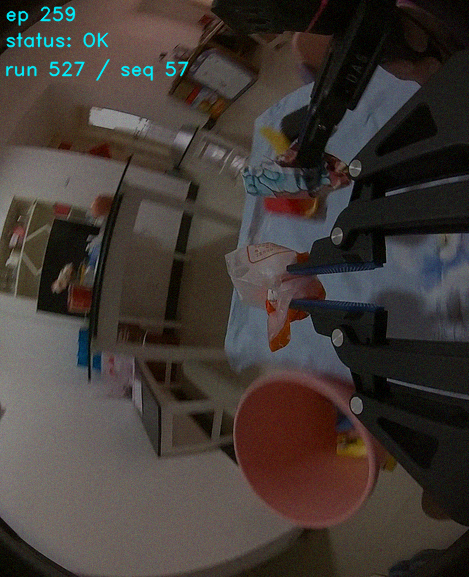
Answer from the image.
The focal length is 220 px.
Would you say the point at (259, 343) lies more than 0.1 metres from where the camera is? yes
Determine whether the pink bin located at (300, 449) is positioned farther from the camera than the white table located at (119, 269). no
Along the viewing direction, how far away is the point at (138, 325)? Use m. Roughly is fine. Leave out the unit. 1.70
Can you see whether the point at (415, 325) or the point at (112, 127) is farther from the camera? point at (112, 127)
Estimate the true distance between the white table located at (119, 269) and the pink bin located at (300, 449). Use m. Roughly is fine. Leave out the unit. 0.75
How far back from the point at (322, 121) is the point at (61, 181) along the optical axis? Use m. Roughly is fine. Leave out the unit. 1.24
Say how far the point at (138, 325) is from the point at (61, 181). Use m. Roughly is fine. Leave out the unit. 1.51
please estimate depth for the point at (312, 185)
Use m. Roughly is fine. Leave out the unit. 0.14
